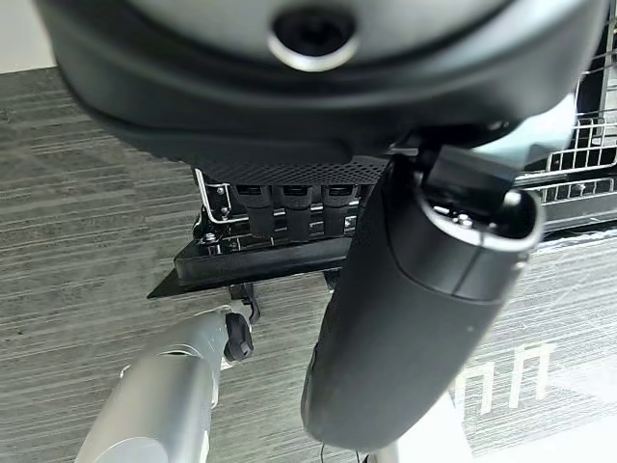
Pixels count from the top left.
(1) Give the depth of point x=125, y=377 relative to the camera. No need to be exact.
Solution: about 35 centimeters
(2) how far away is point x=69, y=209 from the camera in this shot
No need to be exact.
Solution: about 68 centimeters
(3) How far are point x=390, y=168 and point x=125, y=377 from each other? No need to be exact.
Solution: about 42 centimeters
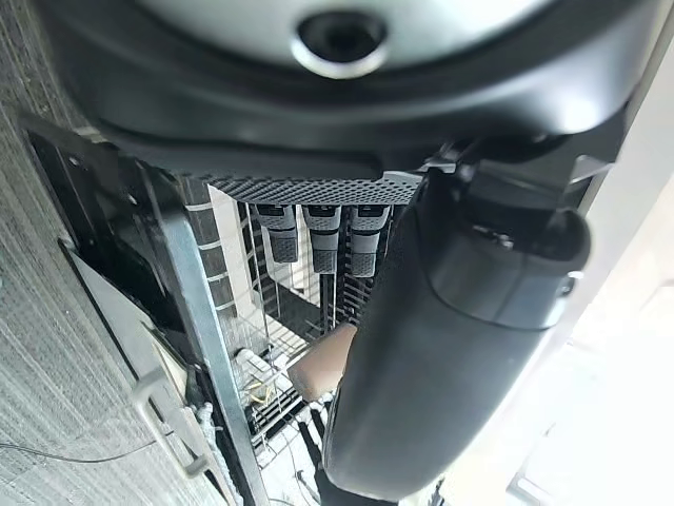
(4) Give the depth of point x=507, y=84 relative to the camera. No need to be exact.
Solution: about 5 centimeters
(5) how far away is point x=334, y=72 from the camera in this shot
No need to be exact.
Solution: about 5 centimeters
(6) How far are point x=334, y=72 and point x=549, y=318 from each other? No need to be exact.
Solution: about 6 centimeters
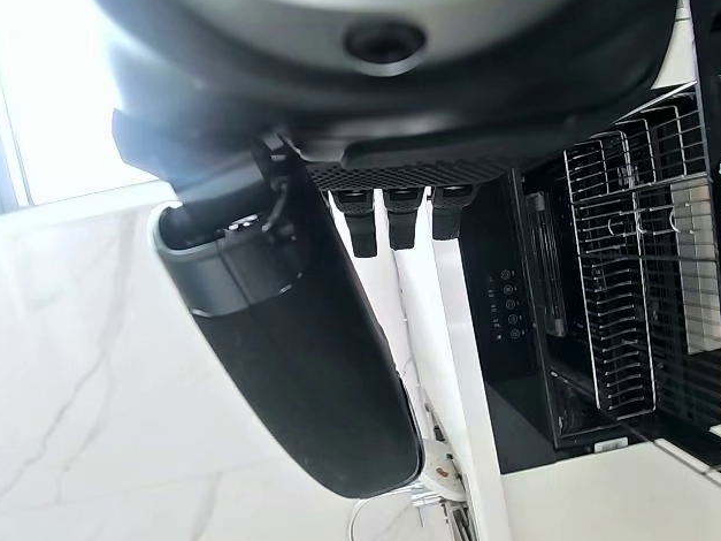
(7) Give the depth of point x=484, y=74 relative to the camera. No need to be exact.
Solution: about 5 centimeters
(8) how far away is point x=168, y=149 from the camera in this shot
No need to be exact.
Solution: about 6 centimeters
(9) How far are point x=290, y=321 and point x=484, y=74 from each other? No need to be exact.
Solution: about 5 centimeters
